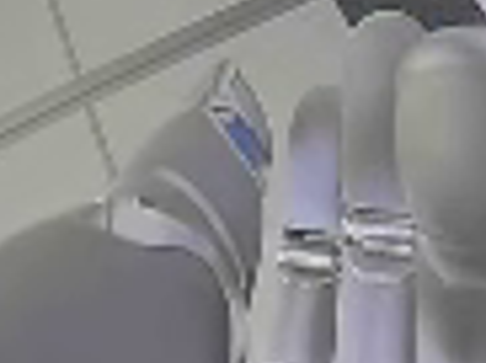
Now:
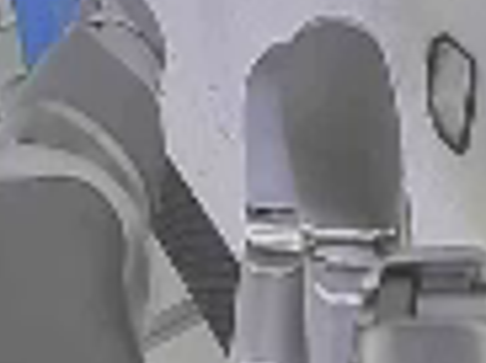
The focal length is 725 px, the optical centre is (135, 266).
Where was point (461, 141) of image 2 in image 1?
out of view
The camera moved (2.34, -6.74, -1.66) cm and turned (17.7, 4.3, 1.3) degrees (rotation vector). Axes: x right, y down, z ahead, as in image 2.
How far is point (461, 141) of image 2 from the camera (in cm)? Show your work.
Same point in image 1: out of view, so can't triangulate
Estimated depth: about 14.9 cm
